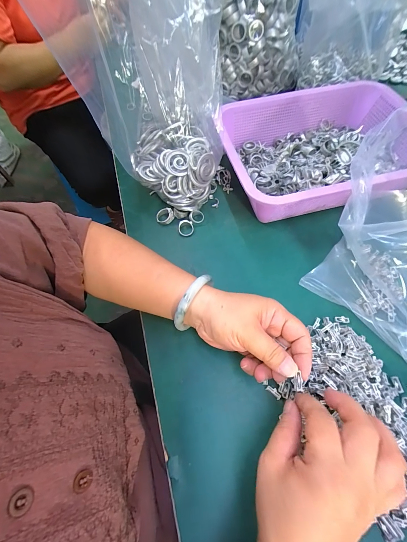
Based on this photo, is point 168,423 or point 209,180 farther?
point 209,180

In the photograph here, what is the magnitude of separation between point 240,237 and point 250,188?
0.268ft

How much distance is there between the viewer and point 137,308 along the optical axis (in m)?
0.290

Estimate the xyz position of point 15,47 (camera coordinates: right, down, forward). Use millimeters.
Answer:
(-420, -500, 533)

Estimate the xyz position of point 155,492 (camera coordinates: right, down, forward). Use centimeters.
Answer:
(-5.4, 25.1, 26.9)

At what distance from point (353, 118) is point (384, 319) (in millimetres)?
370

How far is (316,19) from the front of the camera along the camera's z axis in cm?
39.3

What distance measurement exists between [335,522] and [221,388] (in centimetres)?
13.9

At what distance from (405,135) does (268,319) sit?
1.267 feet

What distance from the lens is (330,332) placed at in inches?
11.09

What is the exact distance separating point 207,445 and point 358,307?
0.242 metres

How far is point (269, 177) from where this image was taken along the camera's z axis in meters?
0.370

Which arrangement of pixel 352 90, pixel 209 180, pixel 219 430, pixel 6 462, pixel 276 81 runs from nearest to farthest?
pixel 6 462 < pixel 219 430 < pixel 209 180 < pixel 352 90 < pixel 276 81

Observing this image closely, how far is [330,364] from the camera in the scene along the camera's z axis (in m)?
0.260

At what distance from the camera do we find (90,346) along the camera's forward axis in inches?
9.25

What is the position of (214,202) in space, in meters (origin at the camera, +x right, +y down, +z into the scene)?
(0.019, -0.112, 0.394)

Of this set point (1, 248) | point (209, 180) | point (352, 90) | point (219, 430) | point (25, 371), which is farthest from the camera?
point (352, 90)

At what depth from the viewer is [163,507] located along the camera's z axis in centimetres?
27.7

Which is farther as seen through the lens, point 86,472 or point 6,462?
point 86,472

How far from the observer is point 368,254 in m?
0.328

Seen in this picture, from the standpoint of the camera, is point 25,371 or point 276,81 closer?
point 25,371

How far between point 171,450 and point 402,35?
1008mm

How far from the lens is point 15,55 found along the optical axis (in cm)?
53.8
